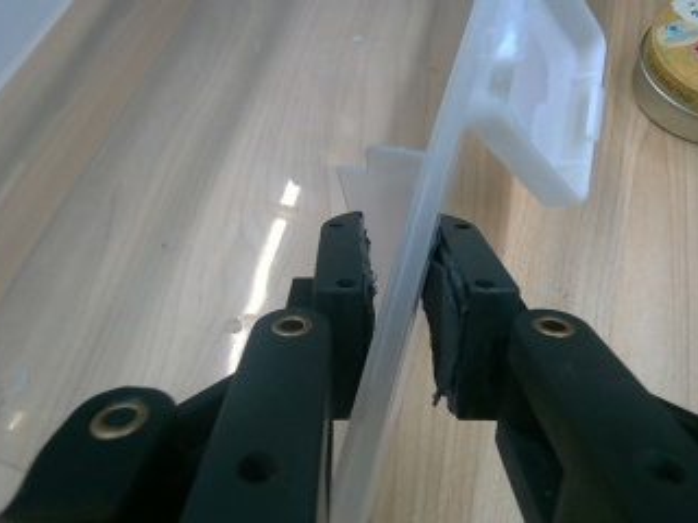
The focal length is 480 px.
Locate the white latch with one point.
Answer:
(544,103)

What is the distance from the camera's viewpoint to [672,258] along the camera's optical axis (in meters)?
0.174

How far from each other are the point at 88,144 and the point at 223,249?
10.1cm

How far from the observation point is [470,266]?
8.6cm

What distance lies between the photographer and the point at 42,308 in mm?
202

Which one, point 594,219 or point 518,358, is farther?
point 594,219

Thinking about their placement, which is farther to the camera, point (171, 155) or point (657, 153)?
point (171, 155)

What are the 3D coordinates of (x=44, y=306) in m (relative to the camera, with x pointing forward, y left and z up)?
(0.202, 0.128, -0.019)

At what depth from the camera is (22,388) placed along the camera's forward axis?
18.7 cm

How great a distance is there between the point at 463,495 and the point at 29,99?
0.289 m

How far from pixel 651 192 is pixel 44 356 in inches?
9.96

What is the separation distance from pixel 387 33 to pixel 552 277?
0.154m

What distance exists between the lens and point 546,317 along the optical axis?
0.247ft

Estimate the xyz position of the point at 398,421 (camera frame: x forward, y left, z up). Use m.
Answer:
(0.162, -0.017, -0.055)

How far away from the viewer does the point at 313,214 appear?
0.204 metres

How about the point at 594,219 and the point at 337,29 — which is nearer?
the point at 594,219

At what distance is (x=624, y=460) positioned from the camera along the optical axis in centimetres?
5.0

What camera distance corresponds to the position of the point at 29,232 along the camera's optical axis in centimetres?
22.0
